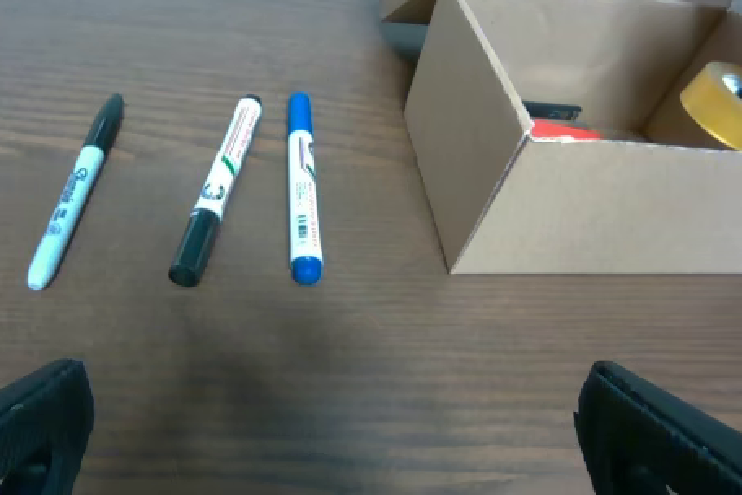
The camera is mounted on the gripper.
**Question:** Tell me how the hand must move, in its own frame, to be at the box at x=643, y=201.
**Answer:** right: 5.7 in, down: 1.3 in, forward: 5.8 in

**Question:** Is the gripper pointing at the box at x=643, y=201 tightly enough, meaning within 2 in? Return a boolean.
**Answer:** false

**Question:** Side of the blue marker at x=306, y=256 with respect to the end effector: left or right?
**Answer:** left

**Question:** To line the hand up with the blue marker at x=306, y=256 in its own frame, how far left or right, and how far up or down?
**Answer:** left: 0.4 in, down: 2.5 in

